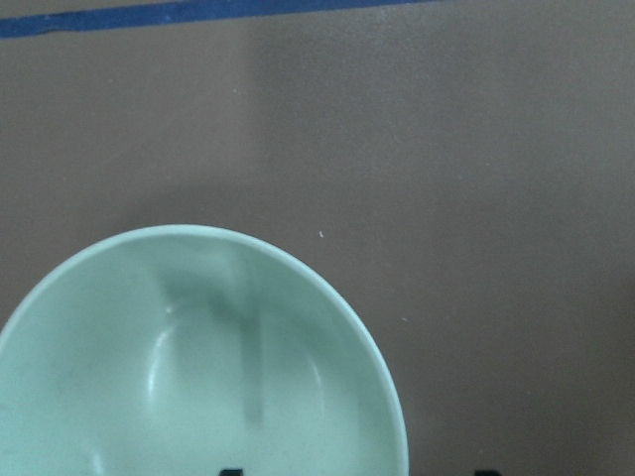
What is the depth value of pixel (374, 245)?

Approximately 189 millimeters.

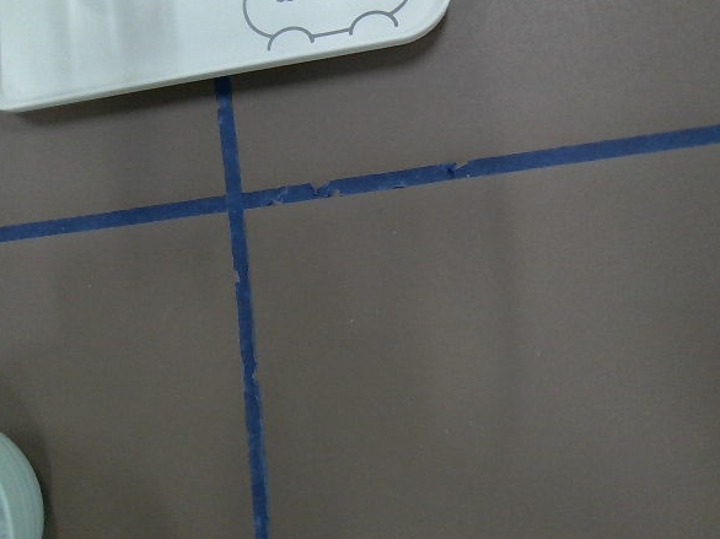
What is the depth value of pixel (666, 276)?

Approximately 304 millimeters.

